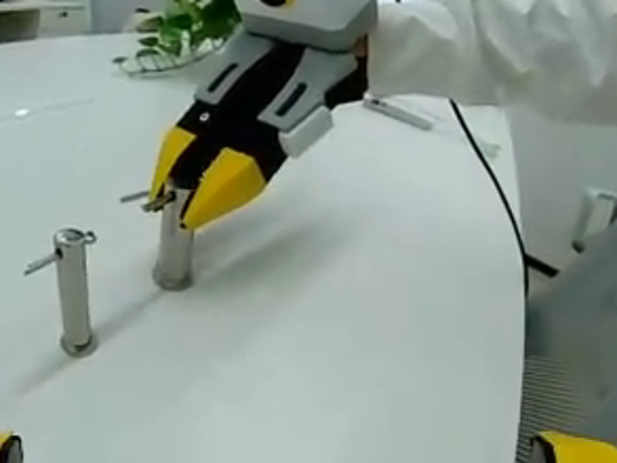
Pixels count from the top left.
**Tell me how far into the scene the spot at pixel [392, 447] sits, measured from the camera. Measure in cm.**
About 19 cm.

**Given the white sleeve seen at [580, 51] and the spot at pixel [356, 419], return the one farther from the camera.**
Probably the white sleeve seen at [580, 51].

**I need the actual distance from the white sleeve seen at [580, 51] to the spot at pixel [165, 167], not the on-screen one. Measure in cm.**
29 cm

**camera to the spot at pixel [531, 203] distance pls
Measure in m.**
Somewhere near 2.21 m.

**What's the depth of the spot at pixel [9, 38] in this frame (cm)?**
Depth: 256 cm.

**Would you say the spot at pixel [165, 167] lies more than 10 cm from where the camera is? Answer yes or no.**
Yes

